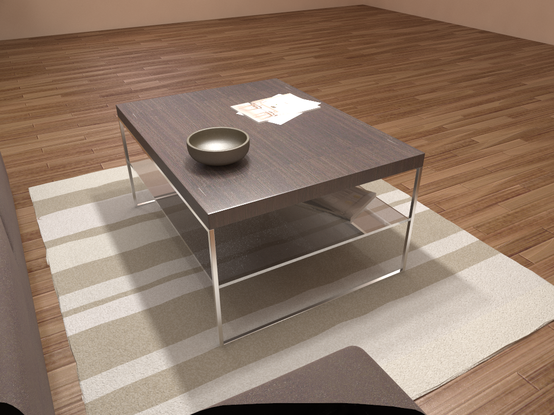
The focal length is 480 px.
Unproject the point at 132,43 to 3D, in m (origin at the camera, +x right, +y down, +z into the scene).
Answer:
(-1.75, -1.98, 5.80)

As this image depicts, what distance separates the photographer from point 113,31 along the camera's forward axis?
21.0 feet

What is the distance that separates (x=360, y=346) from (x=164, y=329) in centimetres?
71

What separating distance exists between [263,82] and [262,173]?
1.05 m

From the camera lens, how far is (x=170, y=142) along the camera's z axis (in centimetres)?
184

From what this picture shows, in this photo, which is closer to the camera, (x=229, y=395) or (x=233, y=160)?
(x=229, y=395)

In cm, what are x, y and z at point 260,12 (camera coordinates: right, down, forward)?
(-26, -305, 750)

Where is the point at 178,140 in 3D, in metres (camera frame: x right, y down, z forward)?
(-0.38, -0.26, 1.86)

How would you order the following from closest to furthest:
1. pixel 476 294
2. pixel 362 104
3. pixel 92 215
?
pixel 476 294 → pixel 92 215 → pixel 362 104

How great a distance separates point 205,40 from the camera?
595cm

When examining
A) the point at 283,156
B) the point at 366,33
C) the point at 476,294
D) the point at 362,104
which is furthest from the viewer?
the point at 366,33

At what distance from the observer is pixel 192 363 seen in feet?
5.32

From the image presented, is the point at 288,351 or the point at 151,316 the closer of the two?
the point at 288,351

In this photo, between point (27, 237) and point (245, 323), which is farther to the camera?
point (27, 237)

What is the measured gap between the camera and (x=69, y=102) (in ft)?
13.0

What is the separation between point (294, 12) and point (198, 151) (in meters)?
6.75

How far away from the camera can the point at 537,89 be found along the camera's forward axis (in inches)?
166

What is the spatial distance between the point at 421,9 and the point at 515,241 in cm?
602

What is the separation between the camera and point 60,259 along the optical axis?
2.13 m

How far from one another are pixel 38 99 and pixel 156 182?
97.0 inches

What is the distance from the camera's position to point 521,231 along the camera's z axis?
7.60ft

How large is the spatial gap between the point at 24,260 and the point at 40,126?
186 centimetres

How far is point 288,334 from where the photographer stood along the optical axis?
1.74 metres
